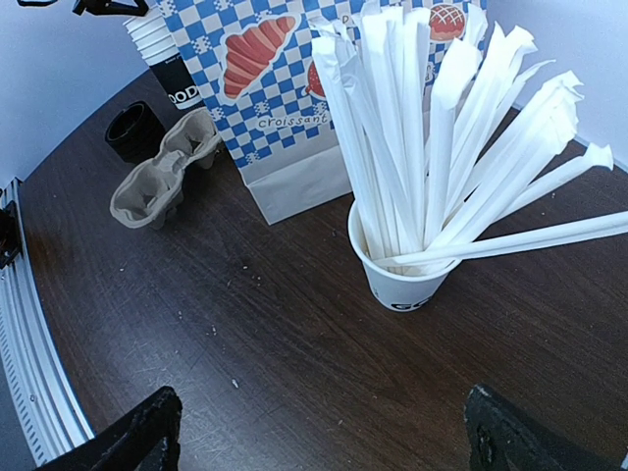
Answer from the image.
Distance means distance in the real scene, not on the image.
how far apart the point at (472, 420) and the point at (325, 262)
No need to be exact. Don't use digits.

Two hundred sixty millimetres

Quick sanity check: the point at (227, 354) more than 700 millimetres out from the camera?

Nope

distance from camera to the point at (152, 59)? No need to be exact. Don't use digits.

Four hundred ten millimetres

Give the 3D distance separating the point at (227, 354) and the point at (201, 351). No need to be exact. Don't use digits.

Twenty-nine millimetres

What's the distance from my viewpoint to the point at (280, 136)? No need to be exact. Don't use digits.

Two hundred seventy-six millimetres

